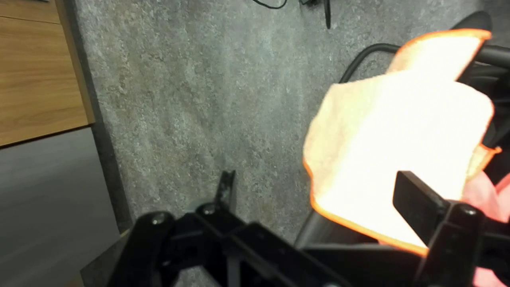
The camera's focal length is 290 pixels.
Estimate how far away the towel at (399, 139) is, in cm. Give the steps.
Actual size ~ 18.5 cm
Edges: (339, 224), (478, 30)
Size in the image = sqrt((478 - 339)**2 + (224 - 30)**2) = 239 px
Distance = focal length * actual size / size in the image = 290 * 18.5 / 239 = 22.4 cm
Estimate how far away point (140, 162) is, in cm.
154.1
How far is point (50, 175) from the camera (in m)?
1.232
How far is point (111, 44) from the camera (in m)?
1.410
